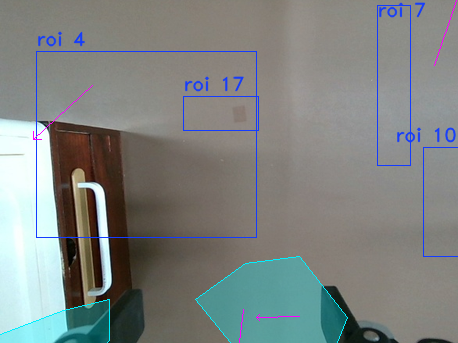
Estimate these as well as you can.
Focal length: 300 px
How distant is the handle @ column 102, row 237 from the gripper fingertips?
345 mm
